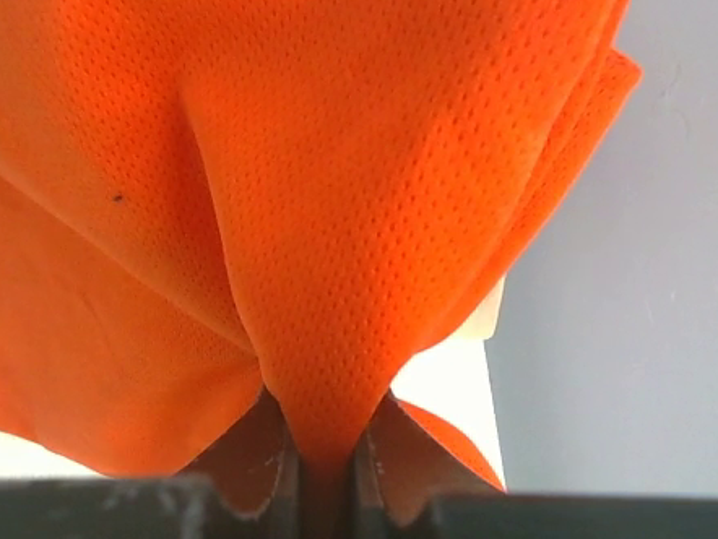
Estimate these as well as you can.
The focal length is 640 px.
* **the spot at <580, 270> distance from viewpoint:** 50 centimeters
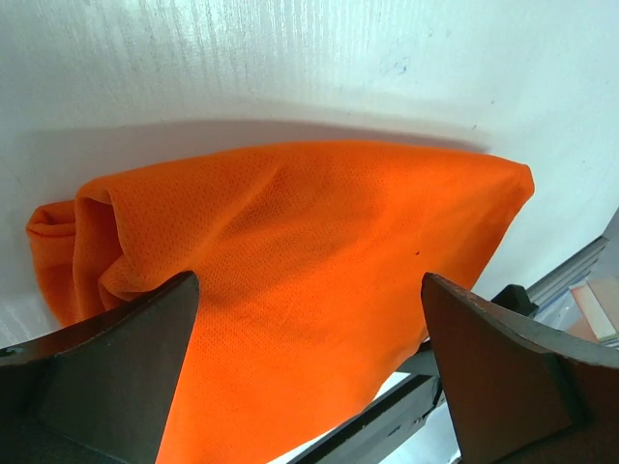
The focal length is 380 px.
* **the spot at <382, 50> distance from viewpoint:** 15 centimeters
